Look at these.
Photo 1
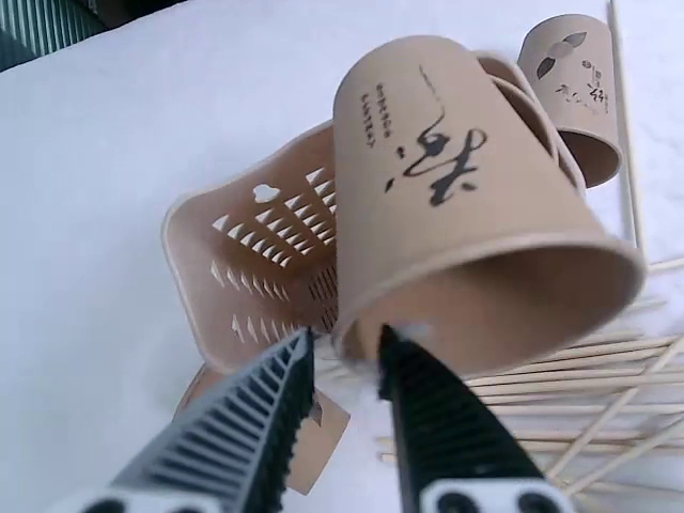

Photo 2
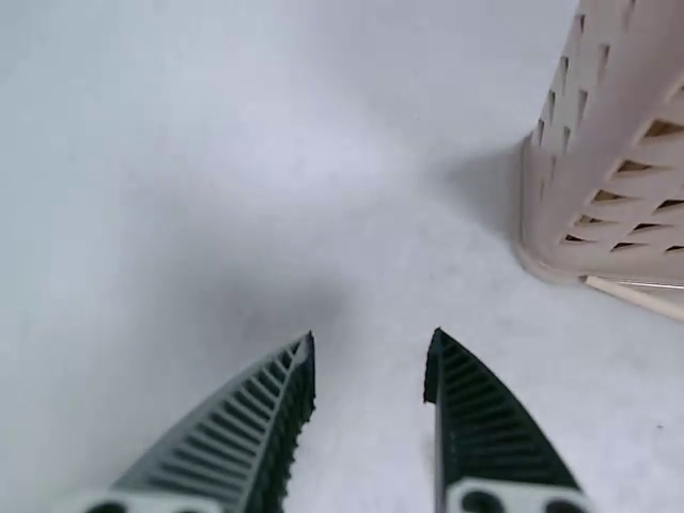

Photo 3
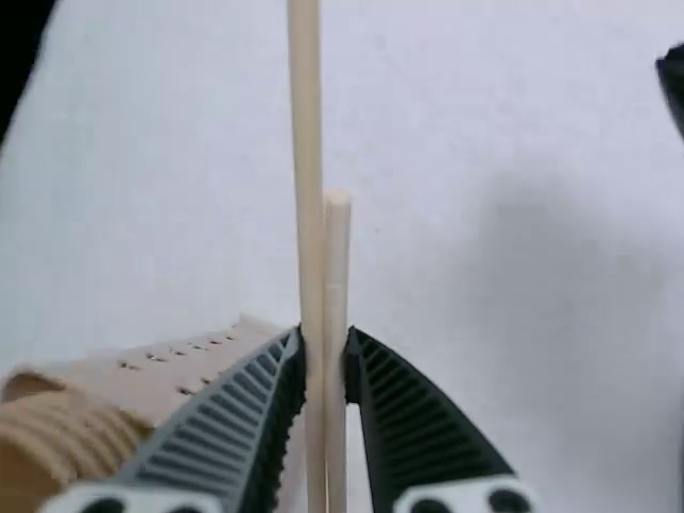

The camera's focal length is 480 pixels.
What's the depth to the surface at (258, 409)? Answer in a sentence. The range from the camera to the surface at (258, 409) is 98 millimetres.
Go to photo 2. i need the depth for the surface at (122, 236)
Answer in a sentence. Along the camera's viewing axis, the surface at (122, 236) is 219 millimetres out.
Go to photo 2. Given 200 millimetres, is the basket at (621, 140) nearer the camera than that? yes
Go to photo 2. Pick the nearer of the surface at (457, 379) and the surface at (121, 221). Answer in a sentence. Comparing the surface at (457, 379) and the surface at (121, 221), the smaller distance from the camera belongs to the surface at (457, 379).
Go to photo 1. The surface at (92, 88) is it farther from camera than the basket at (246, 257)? yes
